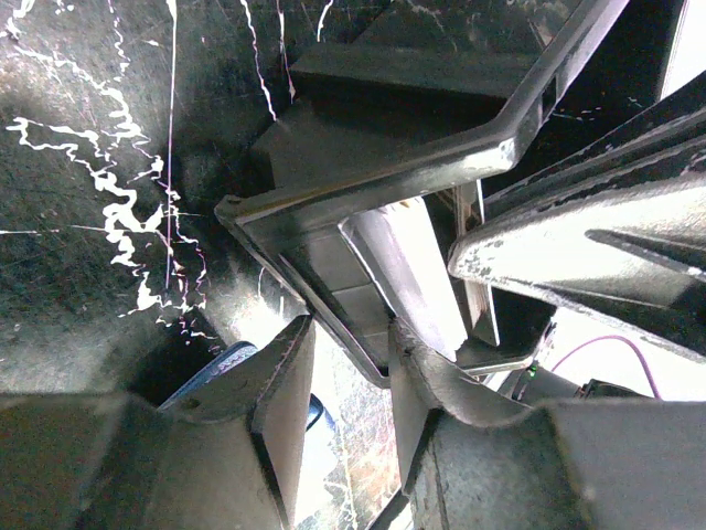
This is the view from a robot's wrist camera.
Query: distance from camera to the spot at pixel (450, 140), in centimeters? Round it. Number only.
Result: 9
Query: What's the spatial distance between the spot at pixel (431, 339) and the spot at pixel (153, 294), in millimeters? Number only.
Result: 94
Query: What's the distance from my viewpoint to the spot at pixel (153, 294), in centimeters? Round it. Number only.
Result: 12
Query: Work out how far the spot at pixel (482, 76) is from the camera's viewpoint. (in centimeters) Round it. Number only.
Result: 9
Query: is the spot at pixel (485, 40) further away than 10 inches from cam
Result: no
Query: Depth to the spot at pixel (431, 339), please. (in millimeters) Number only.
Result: 156
